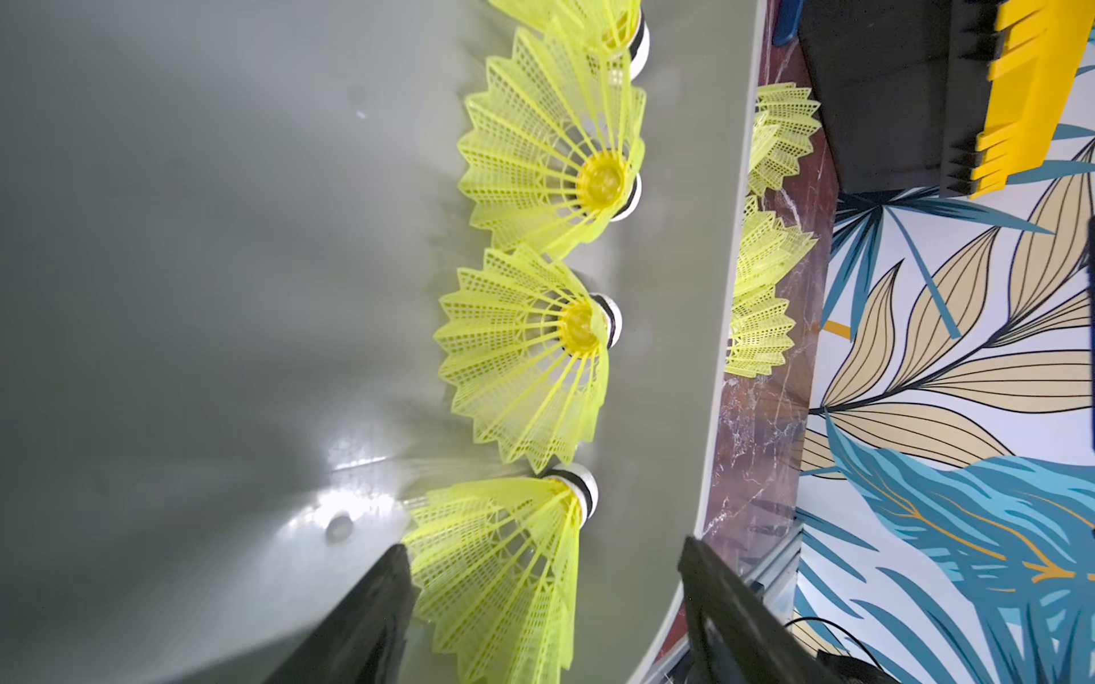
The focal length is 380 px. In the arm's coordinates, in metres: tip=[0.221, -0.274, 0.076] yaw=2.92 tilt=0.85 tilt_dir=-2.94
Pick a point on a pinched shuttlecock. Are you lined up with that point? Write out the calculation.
Pinched shuttlecock: at (553, 150)
Where the gripper would land if lowered vertically: (427, 475)
Offset right in the picture: about 0.043 m
Offset up in the picture: about 0.106 m
Picture right, in the arm's axes = (cos(yaw), sin(yaw)) = (cos(2.92), sin(2.92)) = (-0.976, 0.220)
Picture up, in the arm's axes = (-sin(yaw), cos(yaw)) = (-0.220, -0.976)
Move = offset right * picture right + offset up * picture up = 0.043 * (-0.976, 0.220) + 0.106 * (-0.220, -0.976) = (-0.065, -0.094) m
Target = tip + move = (0.221, -0.274) + (-0.065, -0.094) = (0.156, -0.368) m
Length of the move = sqrt((-0.065)^2 + (-0.094)^2) = 0.114 m
Lined up (within 0.02 m)? 0.114 >= 0.02, so no
